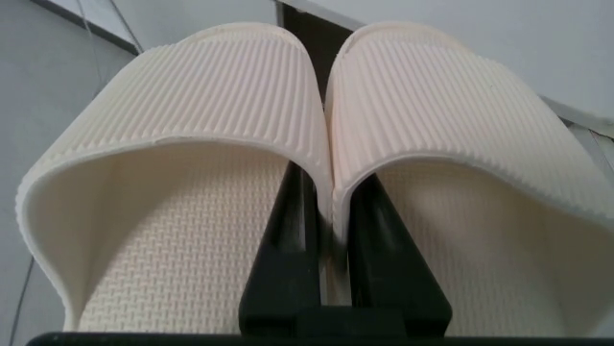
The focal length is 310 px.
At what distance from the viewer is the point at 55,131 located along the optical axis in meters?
1.256

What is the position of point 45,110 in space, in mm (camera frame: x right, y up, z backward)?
(-1083, 261, -1309)

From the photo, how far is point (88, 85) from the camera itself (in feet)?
4.393

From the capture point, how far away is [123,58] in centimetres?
114.1

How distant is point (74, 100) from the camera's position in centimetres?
131.7

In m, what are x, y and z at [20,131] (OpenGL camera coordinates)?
(-1.154, 0.167, -1.274)

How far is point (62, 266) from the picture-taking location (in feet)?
0.501

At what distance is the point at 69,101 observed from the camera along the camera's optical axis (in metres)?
1.317

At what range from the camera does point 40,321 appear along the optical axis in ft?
3.185

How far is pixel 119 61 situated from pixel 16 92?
1.888 ft

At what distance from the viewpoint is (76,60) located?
54.78 inches

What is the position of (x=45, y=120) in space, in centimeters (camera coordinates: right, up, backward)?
(-106.3, 21.2, -128.6)

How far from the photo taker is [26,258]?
1.044 meters
